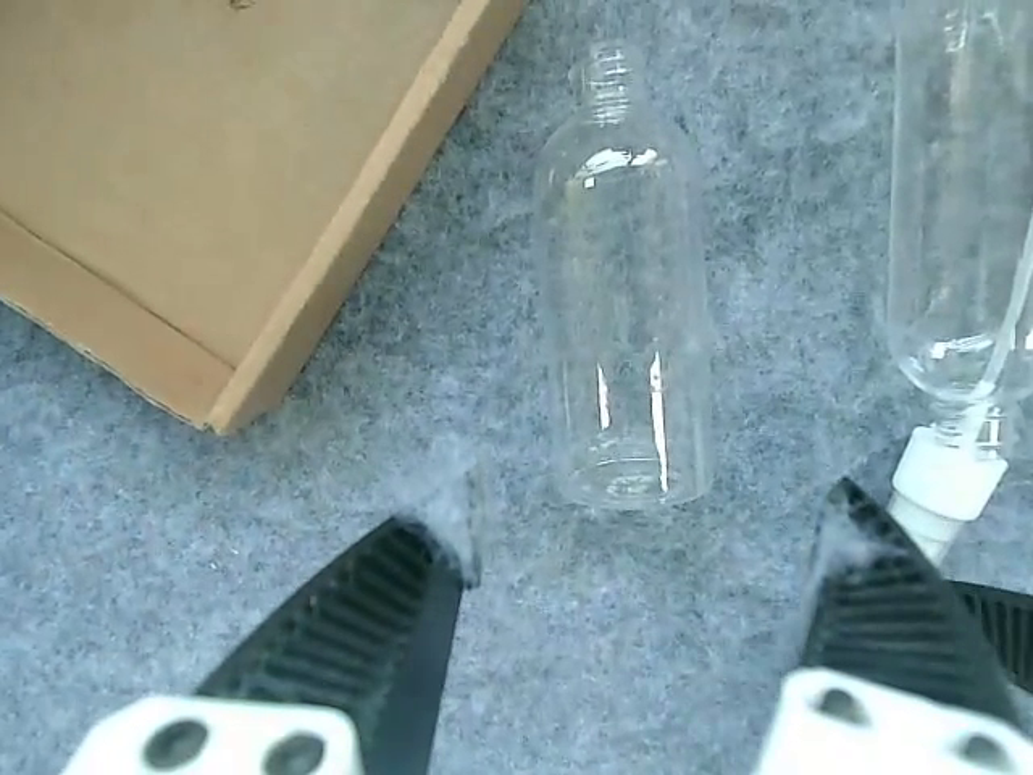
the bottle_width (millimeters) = 46
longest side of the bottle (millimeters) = 131
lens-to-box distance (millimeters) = 175
